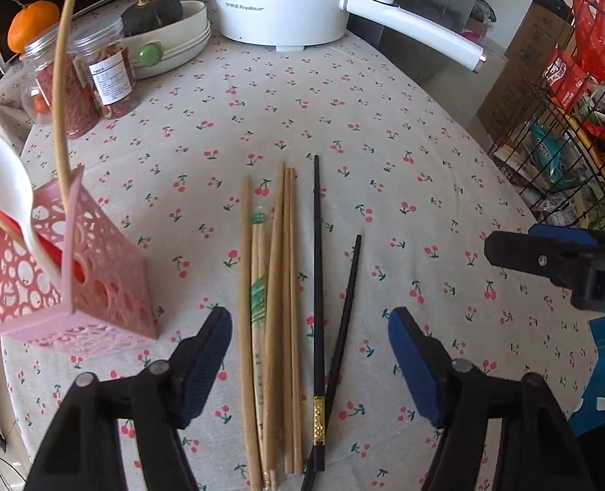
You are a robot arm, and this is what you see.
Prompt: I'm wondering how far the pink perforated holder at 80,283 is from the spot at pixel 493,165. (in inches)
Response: 15.5

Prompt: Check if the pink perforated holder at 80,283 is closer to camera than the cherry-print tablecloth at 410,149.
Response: Yes.

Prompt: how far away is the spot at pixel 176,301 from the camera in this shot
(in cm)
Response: 17.6

